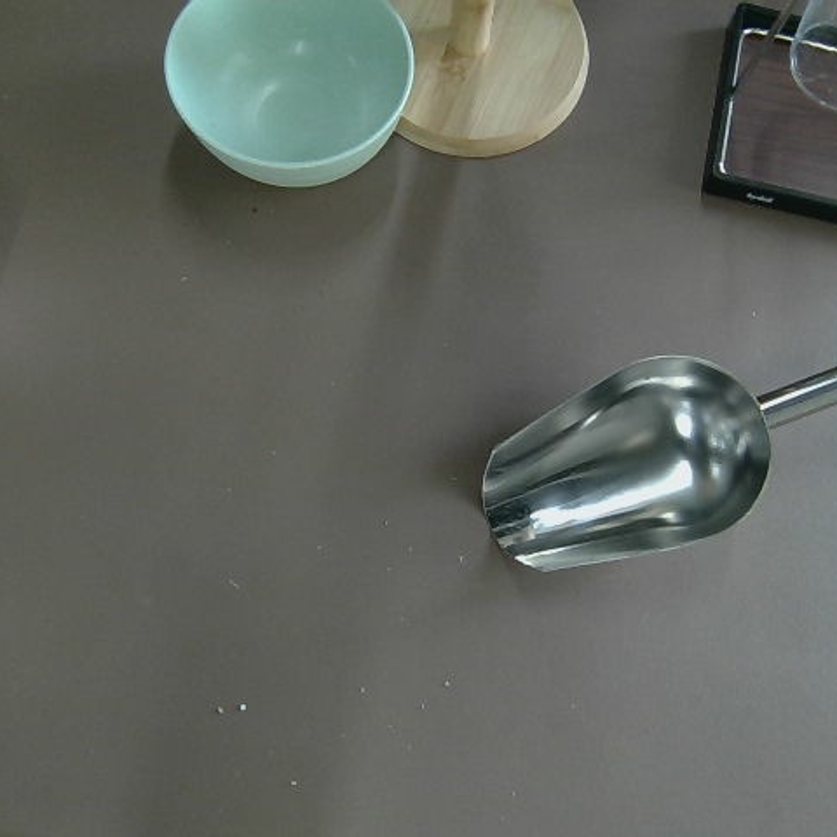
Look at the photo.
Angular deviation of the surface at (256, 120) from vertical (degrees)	78 degrees
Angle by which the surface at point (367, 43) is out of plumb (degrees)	35 degrees
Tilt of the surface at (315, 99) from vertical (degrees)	79 degrees
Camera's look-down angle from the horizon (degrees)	75 degrees
